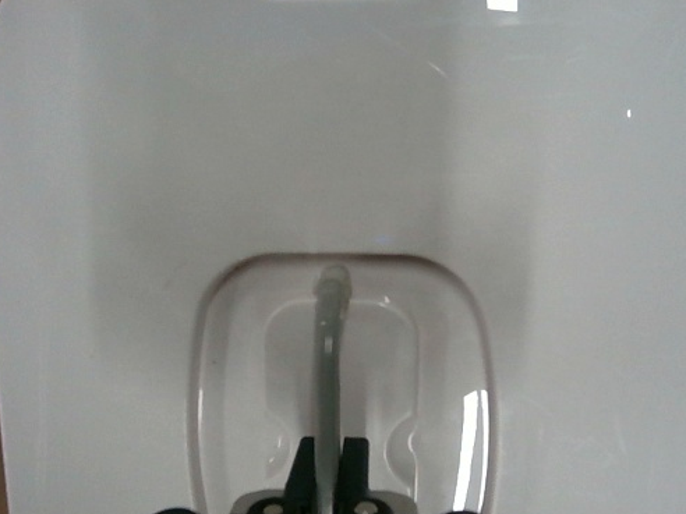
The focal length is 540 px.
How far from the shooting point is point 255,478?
17.5 centimetres

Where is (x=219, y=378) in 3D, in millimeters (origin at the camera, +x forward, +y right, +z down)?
(172, -39, 39)

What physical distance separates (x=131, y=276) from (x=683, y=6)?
0.572 ft

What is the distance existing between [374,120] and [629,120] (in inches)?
2.77

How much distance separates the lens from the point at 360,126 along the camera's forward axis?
0.510 feet

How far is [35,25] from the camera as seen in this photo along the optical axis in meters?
0.160

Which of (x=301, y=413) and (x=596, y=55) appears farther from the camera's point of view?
(x=301, y=413)

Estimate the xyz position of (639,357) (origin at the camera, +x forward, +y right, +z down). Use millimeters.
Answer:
(154, 87, 30)

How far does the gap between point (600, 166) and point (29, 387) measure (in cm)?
18.8

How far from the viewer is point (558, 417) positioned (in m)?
0.158

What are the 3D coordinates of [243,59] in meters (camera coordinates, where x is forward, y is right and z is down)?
(0.156, -0.028, -0.055)

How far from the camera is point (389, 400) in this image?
0.540 feet

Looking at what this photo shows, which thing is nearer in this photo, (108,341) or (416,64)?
(416,64)

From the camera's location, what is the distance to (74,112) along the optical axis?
16.4cm

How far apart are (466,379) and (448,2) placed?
0.107 m

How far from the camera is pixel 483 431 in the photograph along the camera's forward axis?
0.162 meters

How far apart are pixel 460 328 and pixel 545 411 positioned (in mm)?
37

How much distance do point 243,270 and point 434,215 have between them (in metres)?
0.060

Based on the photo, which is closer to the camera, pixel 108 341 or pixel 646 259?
pixel 646 259

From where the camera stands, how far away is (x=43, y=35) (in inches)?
6.30

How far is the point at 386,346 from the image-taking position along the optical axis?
16.3 centimetres
